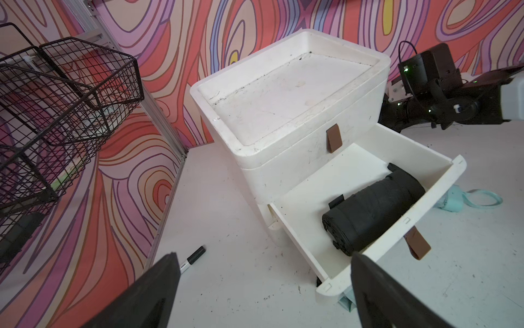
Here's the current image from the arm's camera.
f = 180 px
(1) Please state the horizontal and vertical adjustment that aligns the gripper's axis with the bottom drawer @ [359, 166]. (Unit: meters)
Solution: right: 0.187 m; down: 0.083 m
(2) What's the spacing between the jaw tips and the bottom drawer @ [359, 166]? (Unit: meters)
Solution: approx. 0.324 m
